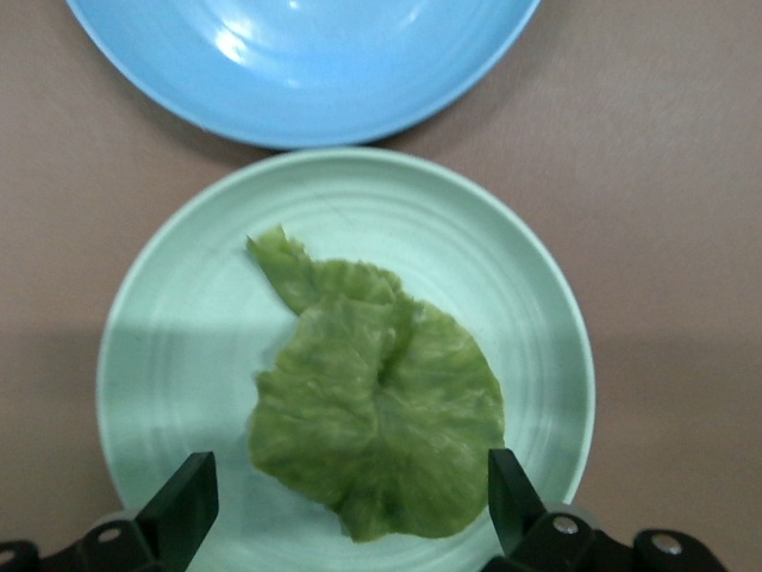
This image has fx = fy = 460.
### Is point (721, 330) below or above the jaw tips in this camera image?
above

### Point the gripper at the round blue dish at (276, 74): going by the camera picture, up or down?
up

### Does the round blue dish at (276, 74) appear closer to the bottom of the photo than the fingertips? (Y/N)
N

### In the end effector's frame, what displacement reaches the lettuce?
right by 0.008 meters / up by 0.002 meters / forward by 0.027 meters

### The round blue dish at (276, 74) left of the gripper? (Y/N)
Y

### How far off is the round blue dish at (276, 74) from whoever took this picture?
about 0.193 meters

